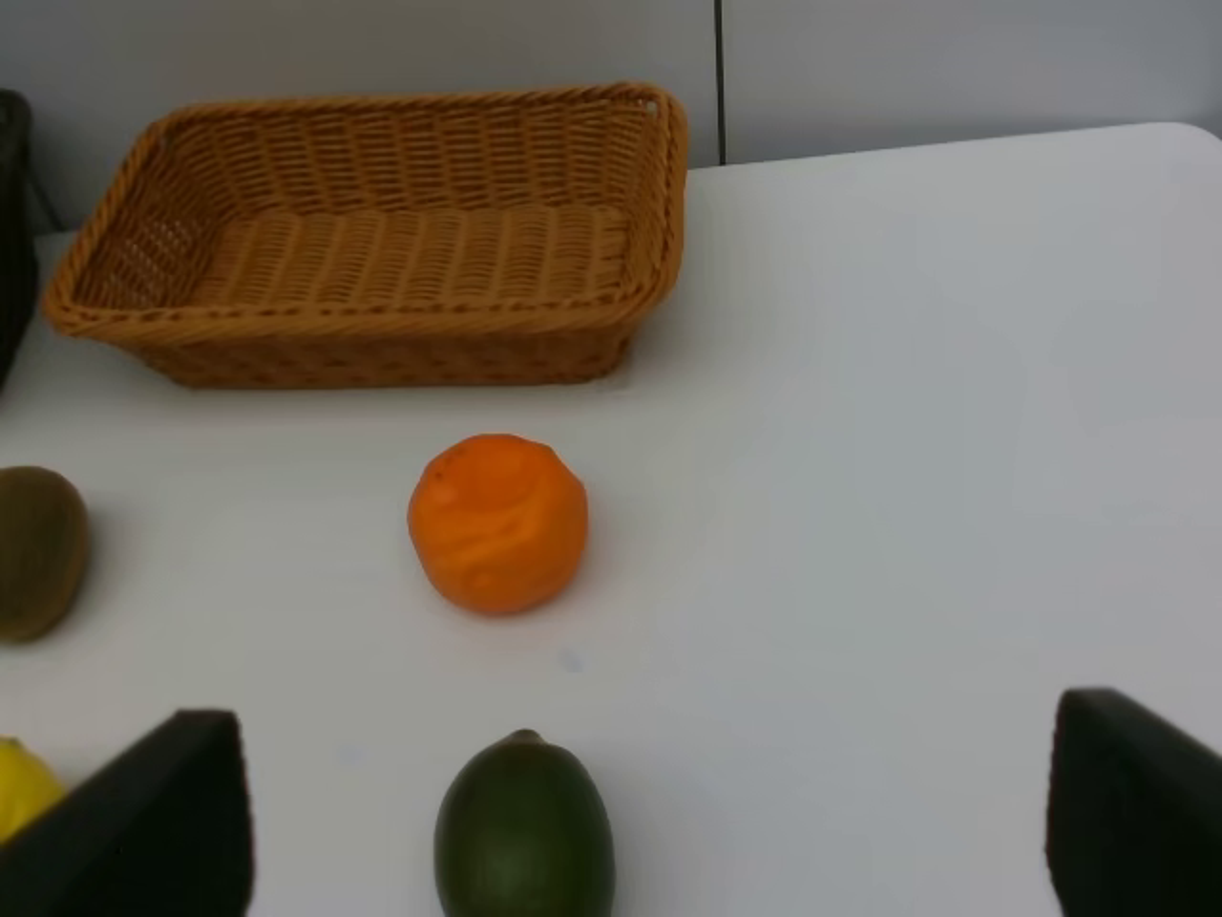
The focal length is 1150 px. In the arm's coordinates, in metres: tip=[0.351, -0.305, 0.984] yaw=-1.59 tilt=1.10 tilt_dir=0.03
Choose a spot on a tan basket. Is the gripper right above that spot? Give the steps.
Tan basket: pixel (659, 213)
Spot straight below the gripper: below the image
Error right in the image: about 0.001 m
Error up in the image: about 0.381 m
Image right, in the arm's axes = (cos(yaw), sin(yaw)) = (cos(-1.59), sin(-1.59)) = (-0.019, -1.000)
Image up, in the arm's axes = (-sin(yaw), cos(yaw)) = (1.000, -0.019)
Move = error right * image right + error up * image up = 0.001 * (-0.019, -1.000) + 0.381 * (1.000, -0.019) = (0.381, -0.008) m
Goal = tip + move = (0.351, -0.305) + (0.381, -0.008) = (0.732, -0.313) m
Distance to move = sqrt(0.381^2 + (-0.008)^2) = 0.381 m
Lined up (within 0.02 m)? 0.381 >= 0.02, so no
